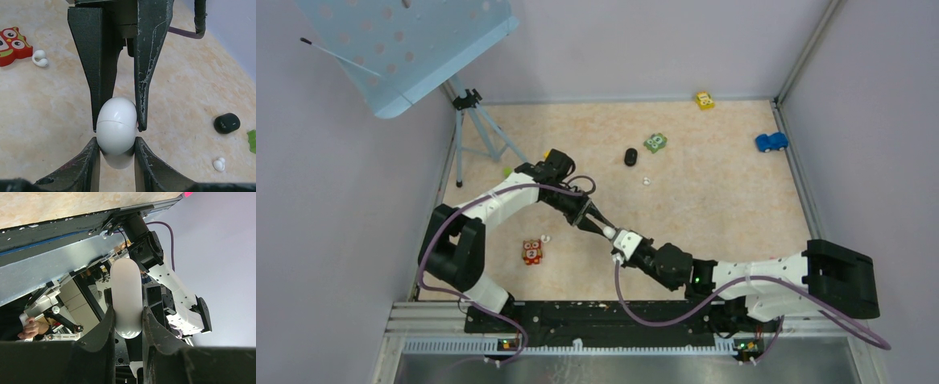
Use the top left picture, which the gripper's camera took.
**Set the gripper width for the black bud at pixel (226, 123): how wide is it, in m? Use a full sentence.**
For the black bud at pixel (226, 123), the width is 0.038 m.

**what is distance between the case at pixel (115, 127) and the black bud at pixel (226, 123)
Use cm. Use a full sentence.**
As the crow flies, the case at pixel (115, 127) to the black bud at pixel (226, 123) is 35.8 cm.

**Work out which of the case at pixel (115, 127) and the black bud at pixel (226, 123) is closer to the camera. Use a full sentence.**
Of the case at pixel (115, 127) and the black bud at pixel (226, 123), the one in front from the camera's view is the case.

